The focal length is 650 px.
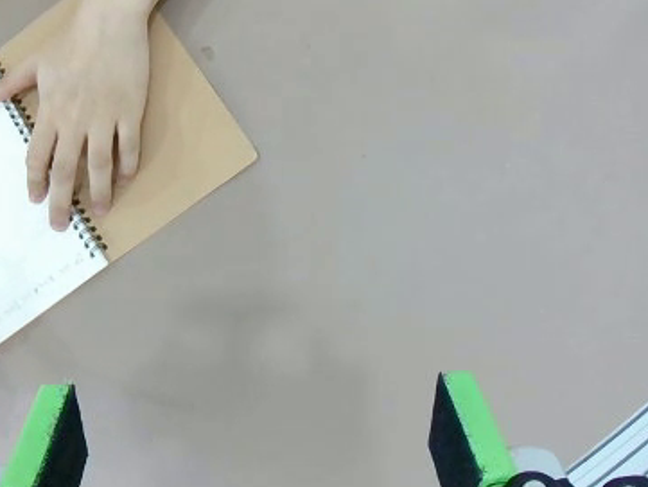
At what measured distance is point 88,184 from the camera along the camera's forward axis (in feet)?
1.52

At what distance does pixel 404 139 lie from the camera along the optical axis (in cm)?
45.5

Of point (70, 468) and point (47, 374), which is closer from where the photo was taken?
point (70, 468)

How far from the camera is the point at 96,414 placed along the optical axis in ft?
1.53

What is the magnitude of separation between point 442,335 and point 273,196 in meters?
0.15

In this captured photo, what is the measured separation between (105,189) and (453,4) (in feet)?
0.95

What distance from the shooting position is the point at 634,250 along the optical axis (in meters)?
0.44

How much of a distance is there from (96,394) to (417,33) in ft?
1.19

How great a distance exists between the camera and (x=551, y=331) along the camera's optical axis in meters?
0.45

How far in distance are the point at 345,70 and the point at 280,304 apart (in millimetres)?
173

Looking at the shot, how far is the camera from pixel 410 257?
1.488 feet

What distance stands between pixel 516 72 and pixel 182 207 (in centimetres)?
26.3

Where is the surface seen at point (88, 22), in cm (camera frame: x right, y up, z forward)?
(-16.7, 15.9, 42.7)

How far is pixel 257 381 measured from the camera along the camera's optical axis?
0.46 metres

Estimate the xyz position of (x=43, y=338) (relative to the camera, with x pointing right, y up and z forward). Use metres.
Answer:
(-0.216, -0.077, 0.470)

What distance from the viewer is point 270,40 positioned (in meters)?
0.46

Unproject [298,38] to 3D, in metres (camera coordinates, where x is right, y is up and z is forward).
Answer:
(-0.016, 0.150, 0.461)

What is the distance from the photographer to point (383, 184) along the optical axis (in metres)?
0.46

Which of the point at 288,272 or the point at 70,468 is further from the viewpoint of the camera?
the point at 288,272

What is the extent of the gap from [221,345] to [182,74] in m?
0.20
